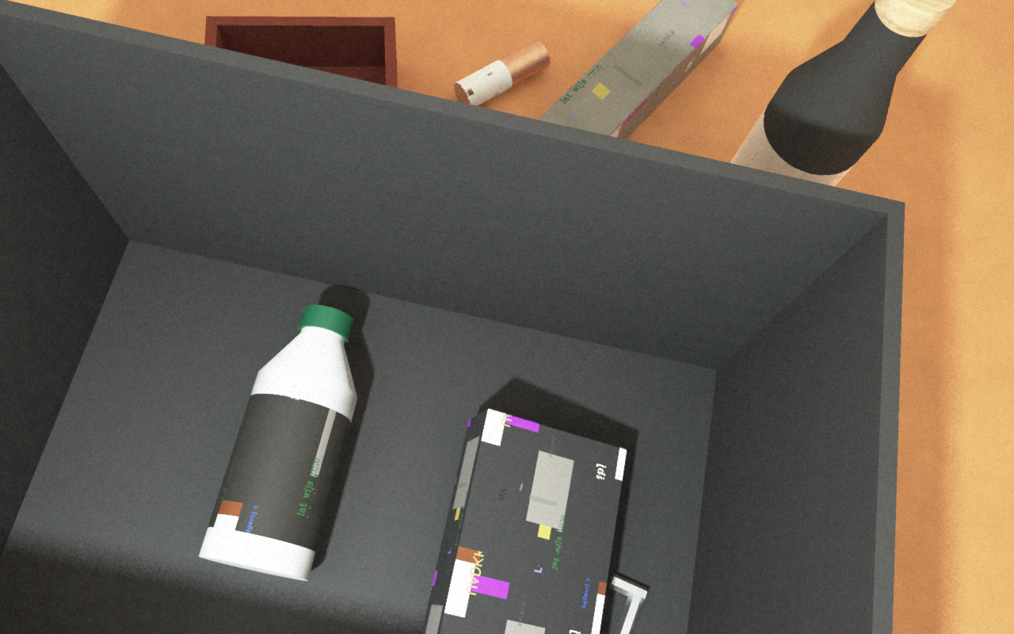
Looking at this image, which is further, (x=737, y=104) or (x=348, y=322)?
(x=737, y=104)

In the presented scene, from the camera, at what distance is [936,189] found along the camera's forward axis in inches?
24.41

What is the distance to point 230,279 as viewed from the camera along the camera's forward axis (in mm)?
542

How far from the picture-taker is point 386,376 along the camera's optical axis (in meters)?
0.529

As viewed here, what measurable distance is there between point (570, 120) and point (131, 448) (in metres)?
0.338

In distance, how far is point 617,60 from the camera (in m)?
0.579

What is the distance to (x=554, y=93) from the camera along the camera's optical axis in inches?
24.34

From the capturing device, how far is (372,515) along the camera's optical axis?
0.498m

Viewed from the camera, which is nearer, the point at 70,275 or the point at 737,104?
the point at 70,275

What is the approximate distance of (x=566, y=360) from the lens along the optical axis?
54.4 centimetres

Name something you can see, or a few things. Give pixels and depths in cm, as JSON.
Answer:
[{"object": "battery", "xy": [502, 74], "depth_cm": 59.6}, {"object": "box", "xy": [643, 67], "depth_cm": 57.9}]

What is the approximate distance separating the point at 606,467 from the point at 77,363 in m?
0.321

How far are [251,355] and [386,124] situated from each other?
222 millimetres

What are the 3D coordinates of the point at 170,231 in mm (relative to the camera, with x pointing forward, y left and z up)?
(518, 204, 52)

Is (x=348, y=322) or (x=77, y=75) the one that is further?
(x=348, y=322)

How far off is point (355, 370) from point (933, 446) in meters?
0.373

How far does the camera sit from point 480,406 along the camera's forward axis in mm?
528

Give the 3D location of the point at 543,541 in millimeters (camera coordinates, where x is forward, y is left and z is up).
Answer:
(459, -20, -121)
